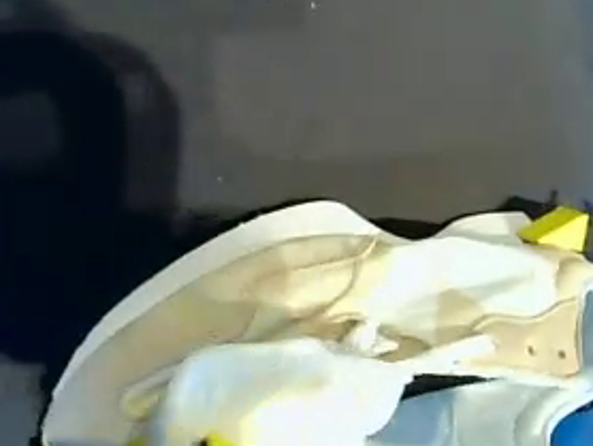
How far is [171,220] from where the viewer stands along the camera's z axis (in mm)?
160

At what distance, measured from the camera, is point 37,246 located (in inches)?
5.36

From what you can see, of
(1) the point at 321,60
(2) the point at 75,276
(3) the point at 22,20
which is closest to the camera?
(3) the point at 22,20

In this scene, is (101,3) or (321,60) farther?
(321,60)

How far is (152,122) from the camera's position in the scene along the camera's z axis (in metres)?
0.150

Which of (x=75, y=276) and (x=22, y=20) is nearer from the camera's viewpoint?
(x=22, y=20)

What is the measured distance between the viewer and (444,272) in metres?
0.161

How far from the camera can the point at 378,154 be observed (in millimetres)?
203

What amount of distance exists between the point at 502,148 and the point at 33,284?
25.5cm

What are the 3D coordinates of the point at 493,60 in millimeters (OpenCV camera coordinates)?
(121, -95, 238)

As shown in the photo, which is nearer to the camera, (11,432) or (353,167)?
(11,432)

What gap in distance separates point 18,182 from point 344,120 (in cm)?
13.2

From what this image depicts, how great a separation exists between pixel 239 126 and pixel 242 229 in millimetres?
40

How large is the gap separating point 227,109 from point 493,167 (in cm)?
16.8

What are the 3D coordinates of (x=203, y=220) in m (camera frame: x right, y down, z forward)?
(-0.035, -0.001, 0.166)

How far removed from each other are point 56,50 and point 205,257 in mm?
88

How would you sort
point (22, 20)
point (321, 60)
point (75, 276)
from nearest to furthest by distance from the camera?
point (22, 20), point (75, 276), point (321, 60)

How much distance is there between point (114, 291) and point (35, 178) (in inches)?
1.99

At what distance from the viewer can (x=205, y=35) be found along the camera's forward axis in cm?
15.4

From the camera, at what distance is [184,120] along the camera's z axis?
15.6 centimetres

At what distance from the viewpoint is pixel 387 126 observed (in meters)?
0.203

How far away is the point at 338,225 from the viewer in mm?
176

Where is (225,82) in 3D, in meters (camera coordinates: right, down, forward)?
(-0.025, -0.053, 0.161)
